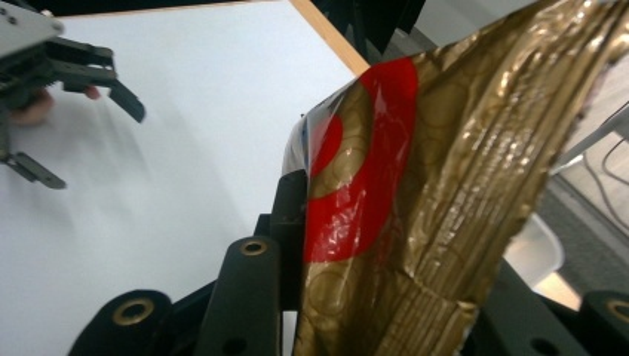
Q: Guess how far the spot at [471, 82] is from the lens. In centimeters, please.
A: 5.3
Q: Of the spot at [530, 258] and the spot at [340, 334], which sits deeper in the scene?
A: spot at [530, 258]
Q: Check: the spot at [270, 297] nearer than 4 cm to camera?
A: No.
Q: Can you estimate how far the spot at [340, 334] is from the spot at [95, 183] (centimeters)?
A: 34.9
Q: The spot at [49, 333] from the spot at [530, 258], distance (centimeters)?
A: 42.3
Q: Depth estimate for the spot at [49, 333], please. In centimeters, please.
A: 25.5
Q: How far off is the spot at [220, 183] from whoever took this picture (centimeters)?
A: 36.0
